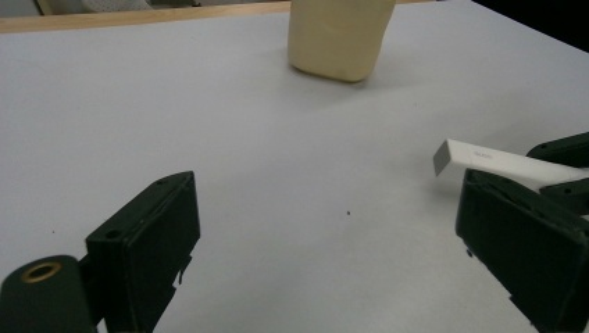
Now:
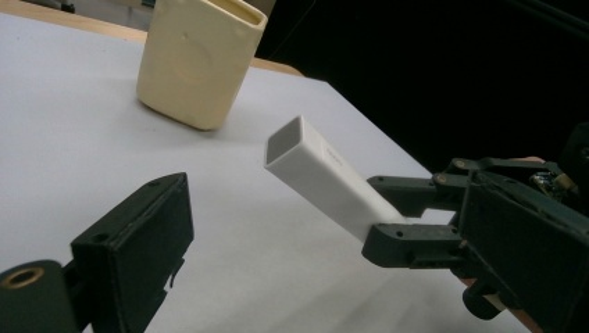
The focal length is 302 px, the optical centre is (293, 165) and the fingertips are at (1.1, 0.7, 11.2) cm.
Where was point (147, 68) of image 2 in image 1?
[295, 33]
